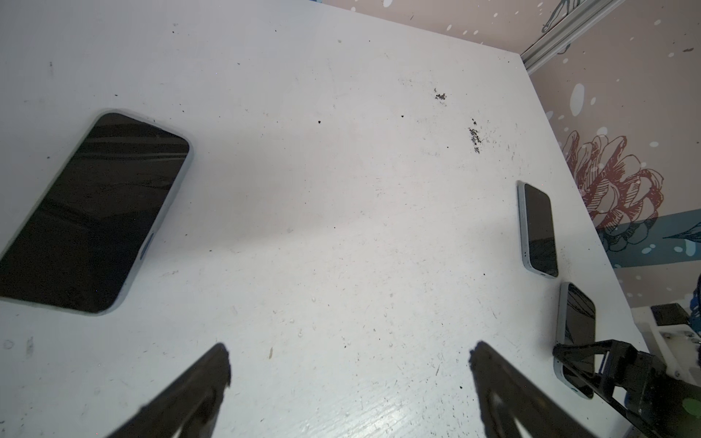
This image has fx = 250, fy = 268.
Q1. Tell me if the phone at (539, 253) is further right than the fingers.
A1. Yes.

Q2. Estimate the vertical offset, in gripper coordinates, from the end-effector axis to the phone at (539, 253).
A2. Down: 148mm.

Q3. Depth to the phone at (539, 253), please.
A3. 404mm.

